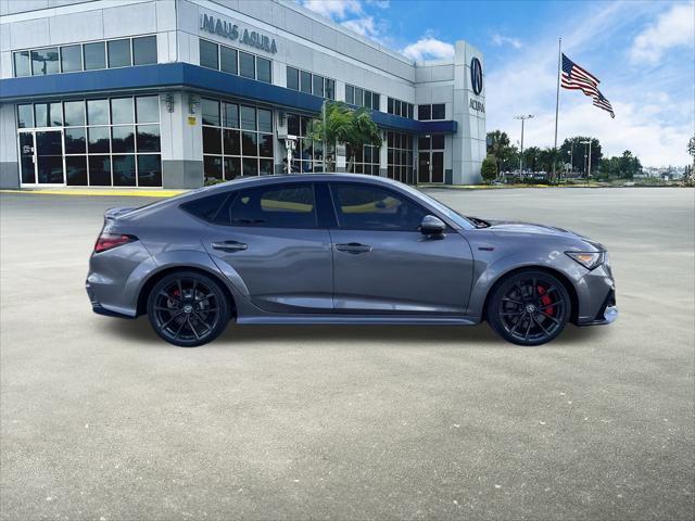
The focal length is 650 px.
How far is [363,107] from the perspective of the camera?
137 feet

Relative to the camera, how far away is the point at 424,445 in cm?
365

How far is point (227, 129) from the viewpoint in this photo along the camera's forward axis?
120ft

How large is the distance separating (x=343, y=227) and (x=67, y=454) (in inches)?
117

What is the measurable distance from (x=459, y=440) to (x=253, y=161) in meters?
36.5

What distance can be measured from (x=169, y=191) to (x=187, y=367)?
94.2 feet

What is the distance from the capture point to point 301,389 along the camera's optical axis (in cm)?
462

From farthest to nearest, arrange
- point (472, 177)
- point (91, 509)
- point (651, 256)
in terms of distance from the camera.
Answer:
1. point (472, 177)
2. point (651, 256)
3. point (91, 509)

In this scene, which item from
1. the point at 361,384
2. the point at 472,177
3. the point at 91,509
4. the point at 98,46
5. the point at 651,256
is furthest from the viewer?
the point at 472,177

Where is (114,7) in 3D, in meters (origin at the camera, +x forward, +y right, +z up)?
(33.91, -12.06, 13.13)

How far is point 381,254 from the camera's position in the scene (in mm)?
5645

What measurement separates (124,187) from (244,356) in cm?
3221

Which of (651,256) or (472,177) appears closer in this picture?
(651,256)

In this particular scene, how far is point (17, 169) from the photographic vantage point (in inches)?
1534

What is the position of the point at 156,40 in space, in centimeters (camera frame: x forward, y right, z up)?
(3306, -962, 1110)

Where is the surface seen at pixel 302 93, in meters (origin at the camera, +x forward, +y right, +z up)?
(40.88, -2.81, 10.40)

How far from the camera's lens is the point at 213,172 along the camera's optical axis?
35656 mm

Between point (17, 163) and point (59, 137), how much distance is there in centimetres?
403

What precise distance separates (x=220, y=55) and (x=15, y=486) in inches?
1389

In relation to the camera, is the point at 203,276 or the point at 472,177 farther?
the point at 472,177

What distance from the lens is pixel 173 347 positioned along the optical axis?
5.75m

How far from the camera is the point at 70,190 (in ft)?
117
